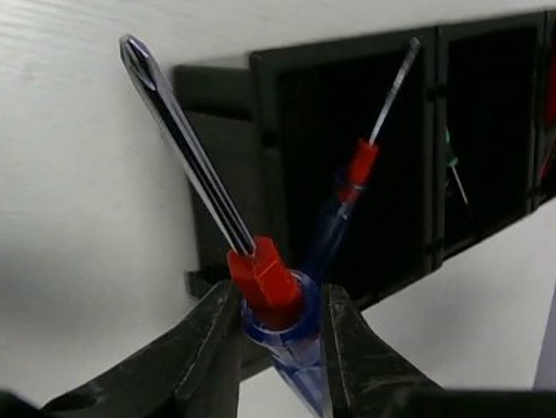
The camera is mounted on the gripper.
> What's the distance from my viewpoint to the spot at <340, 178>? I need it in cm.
32.9 centimeters
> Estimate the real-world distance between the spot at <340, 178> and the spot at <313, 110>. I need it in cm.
5.3 centimeters
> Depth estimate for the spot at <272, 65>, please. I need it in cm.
23.2 centimeters
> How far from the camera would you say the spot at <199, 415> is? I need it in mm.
89 millimeters
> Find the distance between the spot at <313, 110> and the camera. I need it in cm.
35.7 centimeters
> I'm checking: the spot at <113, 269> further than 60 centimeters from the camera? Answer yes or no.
no
